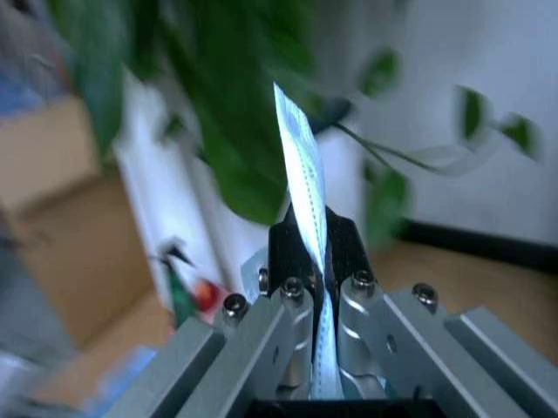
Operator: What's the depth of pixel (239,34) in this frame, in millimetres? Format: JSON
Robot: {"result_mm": 335}
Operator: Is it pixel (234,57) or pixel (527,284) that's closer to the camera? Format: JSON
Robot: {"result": "pixel (234,57)"}
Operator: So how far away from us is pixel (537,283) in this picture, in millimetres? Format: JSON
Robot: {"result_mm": 667}
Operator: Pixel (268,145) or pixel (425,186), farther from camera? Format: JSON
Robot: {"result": "pixel (425,186)"}
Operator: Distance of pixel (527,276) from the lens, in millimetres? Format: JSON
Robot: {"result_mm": 688}
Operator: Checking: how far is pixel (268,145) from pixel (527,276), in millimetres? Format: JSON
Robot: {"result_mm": 735}
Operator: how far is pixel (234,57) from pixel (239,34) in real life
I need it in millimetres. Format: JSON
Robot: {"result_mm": 20}
